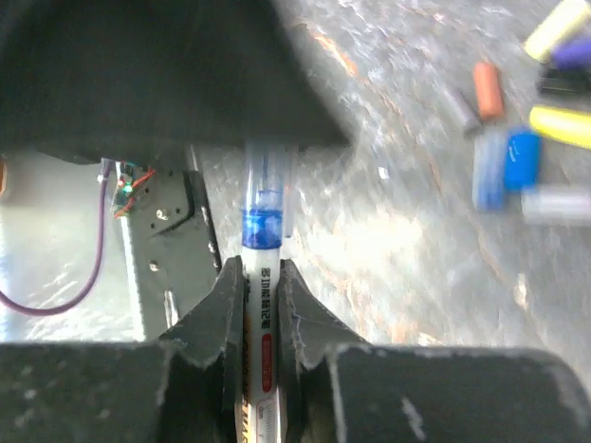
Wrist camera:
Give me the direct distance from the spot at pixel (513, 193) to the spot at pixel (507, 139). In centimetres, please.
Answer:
A string stretched from the spot at pixel (513, 193) to the spot at pixel (507, 139) would measure 3.0 cm.
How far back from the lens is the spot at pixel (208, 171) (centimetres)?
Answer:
In camera coordinates, the spot at pixel (208, 171) has a depth of 36.9 cm.
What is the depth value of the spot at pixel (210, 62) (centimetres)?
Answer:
Along the camera's viewing axis, the spot at pixel (210, 62) is 8.8 cm out.
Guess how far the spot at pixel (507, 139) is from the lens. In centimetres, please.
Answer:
The spot at pixel (507, 139) appears at a camera distance of 23.0 cm.
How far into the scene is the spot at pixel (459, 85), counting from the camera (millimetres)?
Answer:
The range from the camera to the spot at pixel (459, 85) is 250 mm.
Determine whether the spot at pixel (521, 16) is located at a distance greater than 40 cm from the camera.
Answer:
nope
